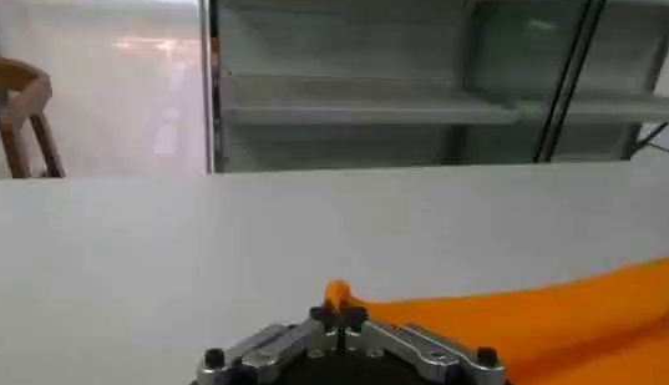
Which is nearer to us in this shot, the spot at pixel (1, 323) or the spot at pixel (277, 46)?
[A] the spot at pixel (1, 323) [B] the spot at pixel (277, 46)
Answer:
[A]
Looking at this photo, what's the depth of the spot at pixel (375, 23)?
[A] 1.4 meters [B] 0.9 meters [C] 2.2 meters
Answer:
[A]
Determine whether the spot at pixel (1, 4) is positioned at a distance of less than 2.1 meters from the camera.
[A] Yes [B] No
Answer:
[A]
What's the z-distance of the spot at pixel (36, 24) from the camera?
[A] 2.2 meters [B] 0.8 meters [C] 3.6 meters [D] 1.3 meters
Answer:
[D]
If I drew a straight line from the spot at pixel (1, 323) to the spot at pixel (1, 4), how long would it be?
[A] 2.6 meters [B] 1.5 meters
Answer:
[B]
